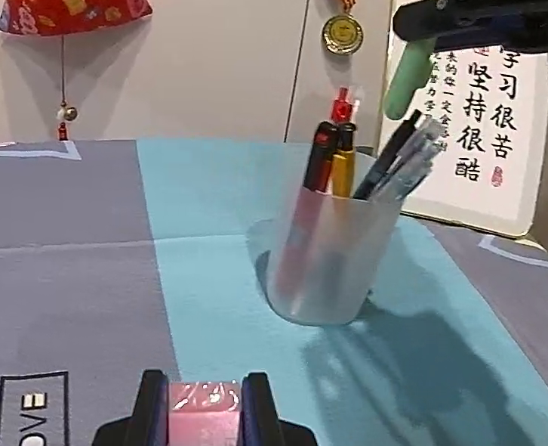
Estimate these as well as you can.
depth at the point at (329, 168) (millimetres): 234
depth at the point at (184, 122) (millimetres): 696
depth at the point at (160, 195) (millimetres): 389
depth at the point at (139, 327) (millimetres): 260
depth at the point at (35, 249) (millimetres): 299
depth at the point at (266, 413) (millimetres): 94
direct distance the point at (184, 122)–the point at (266, 413) (millimetres): 648
